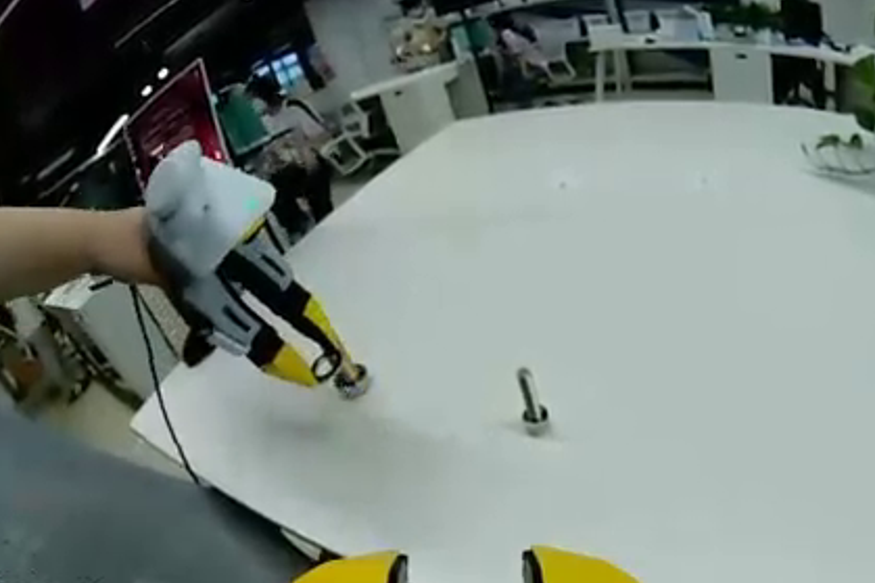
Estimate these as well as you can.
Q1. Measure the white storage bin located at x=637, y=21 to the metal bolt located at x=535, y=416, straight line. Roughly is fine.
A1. 553 centimetres

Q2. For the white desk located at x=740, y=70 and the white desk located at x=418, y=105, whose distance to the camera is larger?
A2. the white desk located at x=418, y=105

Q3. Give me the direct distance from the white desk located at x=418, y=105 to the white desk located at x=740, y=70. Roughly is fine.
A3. 256 centimetres

